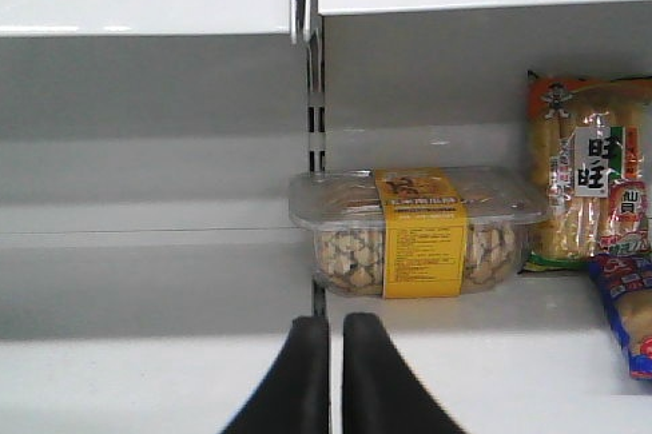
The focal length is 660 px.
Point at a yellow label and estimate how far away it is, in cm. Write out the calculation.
Location: (422, 207)
Opposite edges: (386, 234), (465, 230)
Span in the image = sqrt((465 - 386)^2 + (234 - 230)^2) = 79 px
Real span ≈ 6.9 cm
Depth = focal length * real span / span in the image = 660 * 6.9 / 79 = 57.6 cm
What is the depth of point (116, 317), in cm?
61.0
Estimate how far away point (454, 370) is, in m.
0.514
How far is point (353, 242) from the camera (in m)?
0.601
